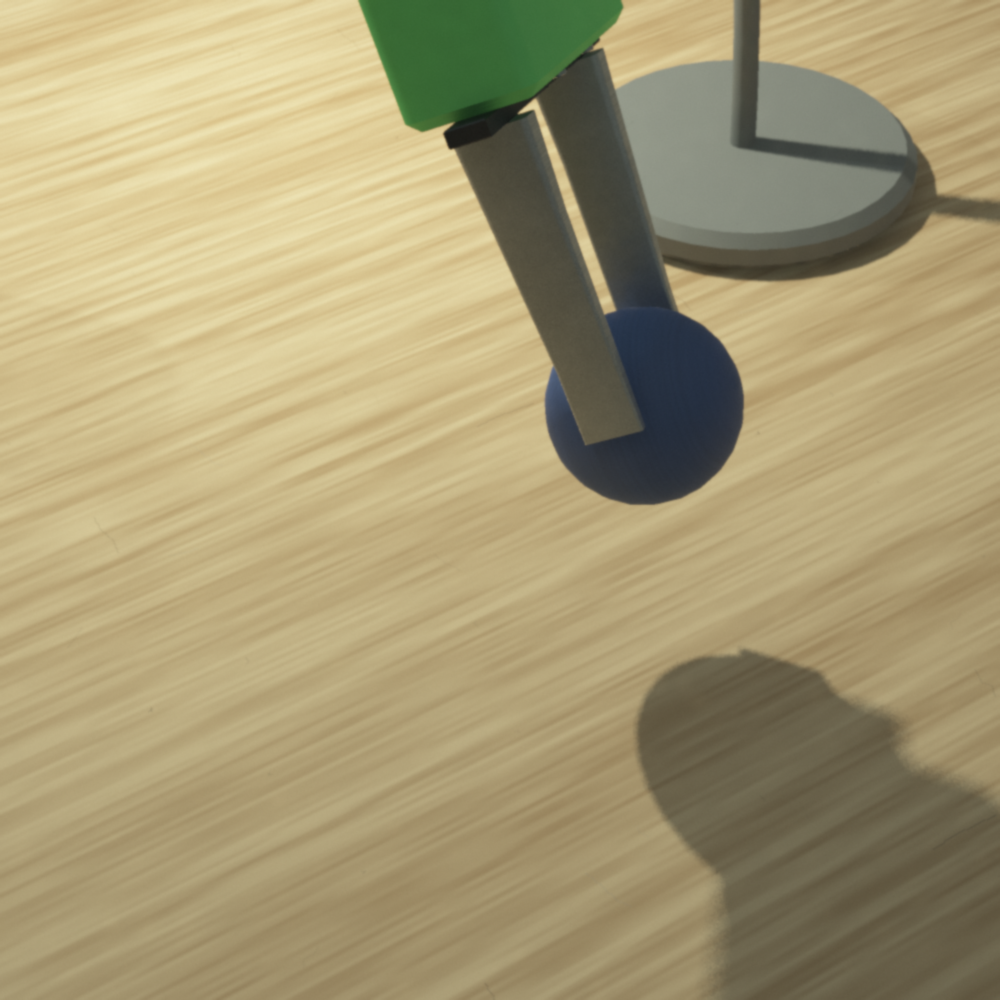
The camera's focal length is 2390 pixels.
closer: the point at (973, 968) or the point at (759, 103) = The point at (973, 968).
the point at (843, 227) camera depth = 100.6 centimeters.
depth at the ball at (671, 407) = 76.8 centimeters.
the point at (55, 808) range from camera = 78.1 centimeters.
